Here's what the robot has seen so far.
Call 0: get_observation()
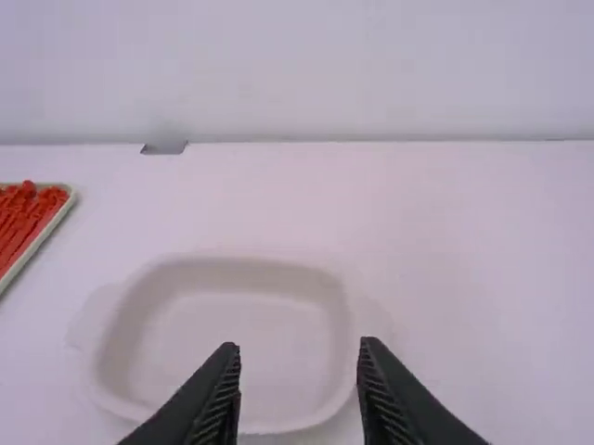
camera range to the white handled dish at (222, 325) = 31.4 cm
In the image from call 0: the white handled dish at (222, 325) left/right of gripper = left
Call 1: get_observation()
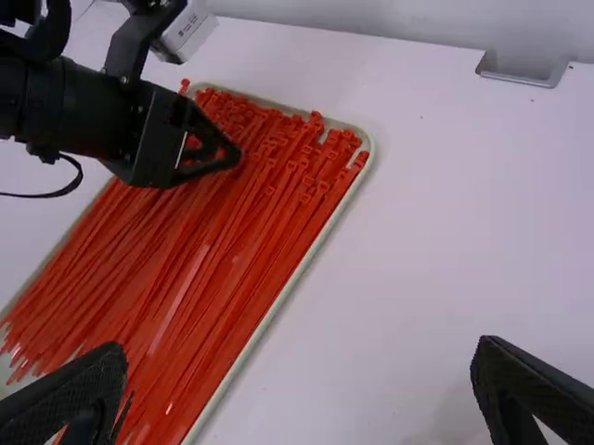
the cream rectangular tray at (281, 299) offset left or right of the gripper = left by 1.4 cm
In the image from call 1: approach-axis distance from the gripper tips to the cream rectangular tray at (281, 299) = 15.5 cm
